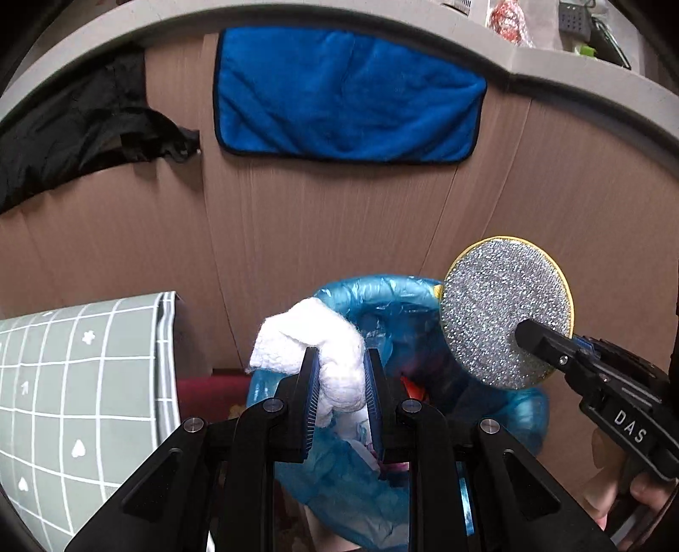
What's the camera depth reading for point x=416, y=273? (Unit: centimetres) Approx. 47.7 centimetres
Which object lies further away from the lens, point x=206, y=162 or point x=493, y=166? Point x=493, y=166
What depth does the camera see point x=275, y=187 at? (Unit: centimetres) Approx. 31.4 centimetres
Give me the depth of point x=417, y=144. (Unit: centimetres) Approx. 29.4 centimetres
